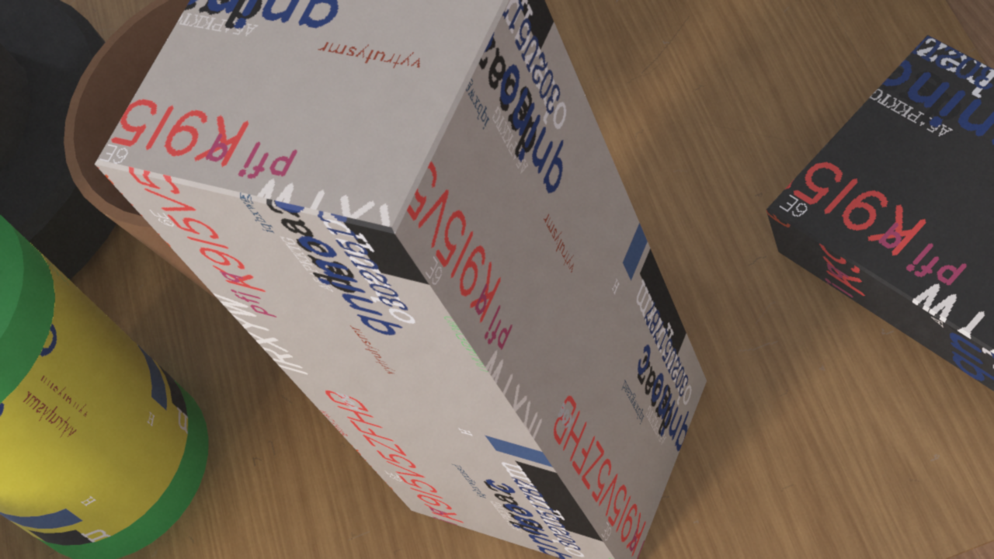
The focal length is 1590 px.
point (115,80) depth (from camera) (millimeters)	464
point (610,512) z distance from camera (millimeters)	425
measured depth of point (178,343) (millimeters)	541
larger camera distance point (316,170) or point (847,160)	point (847,160)
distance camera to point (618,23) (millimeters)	553
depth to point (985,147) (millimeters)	456
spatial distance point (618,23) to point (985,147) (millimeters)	147
